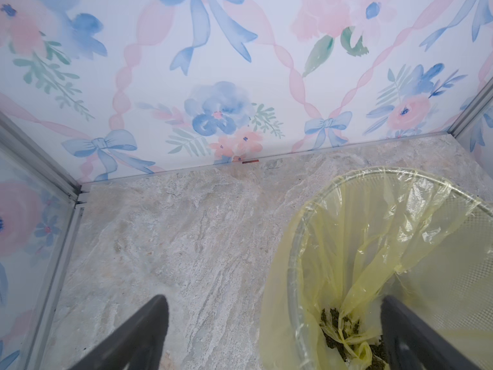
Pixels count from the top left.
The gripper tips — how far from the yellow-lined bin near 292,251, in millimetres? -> 110 mm
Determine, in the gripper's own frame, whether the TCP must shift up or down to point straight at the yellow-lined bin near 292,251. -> down
